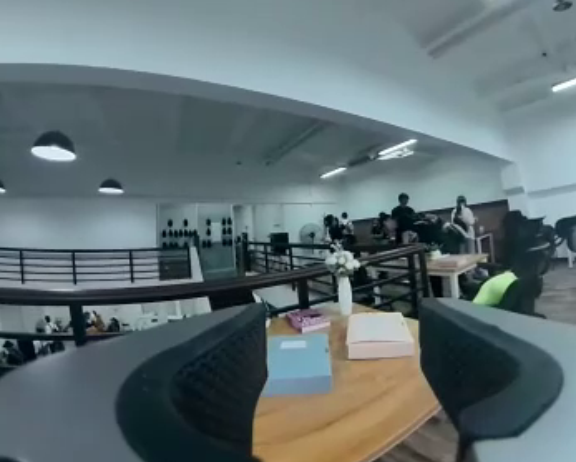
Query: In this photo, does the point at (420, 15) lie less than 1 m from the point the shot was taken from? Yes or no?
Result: no
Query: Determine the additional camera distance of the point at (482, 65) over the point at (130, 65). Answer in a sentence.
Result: Taking the point at (130, 65) as the reference, the point at (482, 65) is farther away by 1.35 m.
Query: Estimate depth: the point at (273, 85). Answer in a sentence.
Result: The point at (273, 85) has a depth from the camera of 1.48 m.
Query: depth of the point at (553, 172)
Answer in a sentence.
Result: The estimated depth of the point at (553, 172) from the camera is 2.92 m.
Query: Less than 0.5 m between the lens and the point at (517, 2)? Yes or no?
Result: no
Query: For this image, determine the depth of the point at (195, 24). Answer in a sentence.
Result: The camera sees the point at (195, 24) at a depth of 1.25 m.
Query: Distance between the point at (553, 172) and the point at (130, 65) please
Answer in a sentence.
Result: The distance separating the point at (553, 172) and the point at (130, 65) is roughly 5.97 m.
